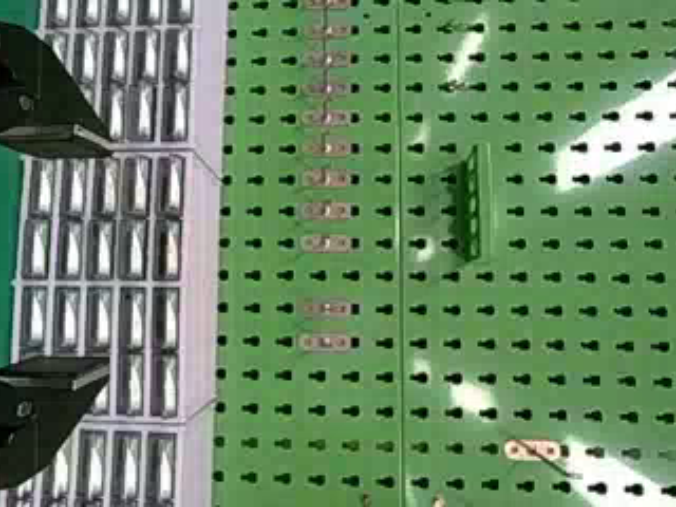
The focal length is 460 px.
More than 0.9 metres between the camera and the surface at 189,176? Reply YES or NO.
NO
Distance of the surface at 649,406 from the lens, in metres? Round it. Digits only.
0.68
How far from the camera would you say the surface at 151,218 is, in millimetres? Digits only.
542
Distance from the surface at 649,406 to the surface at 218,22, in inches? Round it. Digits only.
33
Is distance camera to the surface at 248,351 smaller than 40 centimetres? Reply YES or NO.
NO
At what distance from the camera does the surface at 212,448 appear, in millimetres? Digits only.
654
